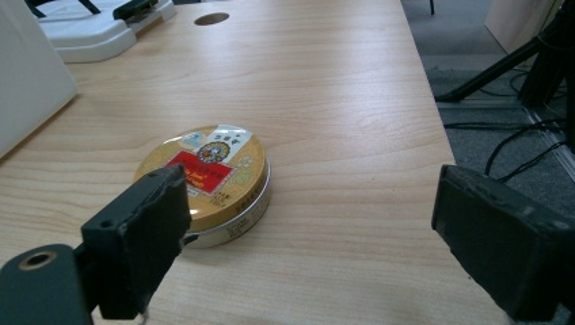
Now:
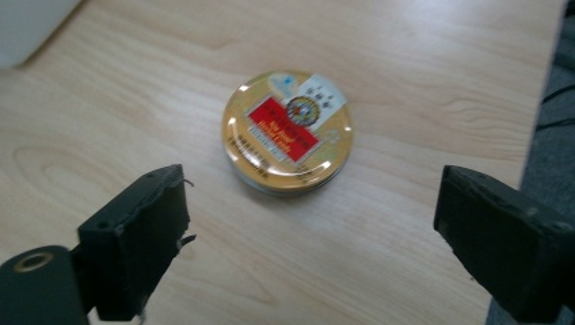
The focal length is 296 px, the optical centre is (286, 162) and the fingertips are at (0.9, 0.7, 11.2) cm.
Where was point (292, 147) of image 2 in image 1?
[206, 181]
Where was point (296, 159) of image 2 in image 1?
[211, 190]
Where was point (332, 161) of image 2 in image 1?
[249, 180]
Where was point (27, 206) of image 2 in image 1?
out of view
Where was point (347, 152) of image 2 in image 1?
[262, 168]
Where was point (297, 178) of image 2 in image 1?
[215, 205]
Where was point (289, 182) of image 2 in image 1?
[207, 211]
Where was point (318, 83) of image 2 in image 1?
[224, 130]
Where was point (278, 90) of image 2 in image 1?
[188, 144]
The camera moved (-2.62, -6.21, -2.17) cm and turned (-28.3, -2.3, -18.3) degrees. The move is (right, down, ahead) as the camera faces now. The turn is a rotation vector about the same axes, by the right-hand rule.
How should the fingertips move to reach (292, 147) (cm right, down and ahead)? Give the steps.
In image 1: (206, 181)
Lens distortion: small
Without the rotation = (206, 181) rotated by (28.3, 2.3, 18.3) degrees = (233, 1)
Disparity in y = 1 - 147 = -146 px
Pixels from centre = 1 - 162 = -161 px
Depth = (focal length * move down - pixels from centre * move ahead) / disparity = (296 * (-6.21) - (-161) * (-2.17)) / (-146) = (-1838.16 - 349.37) / (-146) = -2187.53 / (-146) = 15.0 cm
Right of the camera = (x - centre x) * depth / focal length = (292 - 286) * 15.0 / 296 = 0.3 cm
Down from the camera = (y - centre y) * depth / focal length = (147 - 162) * 15.0 / 296 = -0.8 cm
From the fingertips = (right, down, depth) - fingertips = (0.3, -0.8, 15.0) - (0.9, 0.7, 11.2) = (-0.6, -1.5, 3.8) cm
Between the fingers? no
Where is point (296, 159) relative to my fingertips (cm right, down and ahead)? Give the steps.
In image 1: (211, 190)
Lens distortion: small
Without the rotation = (211, 190) rotated by (28.3, 2.3, 18.3) degrees = (236, 13)
Disparity in y = 13 - 159 = -146 px
Pixels from centre = 13 - 162 = -149 px
Depth = (focal length * move down - pixels from centre * move ahead) / disparity = (296 * (-6.21) - (-149) * (-2.17)) / (-146) = (-1838.16 - 323.33) / (-146) = -2161.49 / (-146) = 14.8 cm
Right of the camera = (x - centre x) * depth / focal length = (296 - 286) * 14.8 / 296 = 0.5 cm
Down from the camera = (y - centre y) * depth / focal length = (159 - 162) * 14.8 / 296 = -0.2 cm
From the fingertips = (right, down, depth) - fingertips = (0.5, -0.2, 14.8) - (0.9, 0.7, 11.2) = (-0.4, -0.9, 3.6) cm
Between the fingers? no
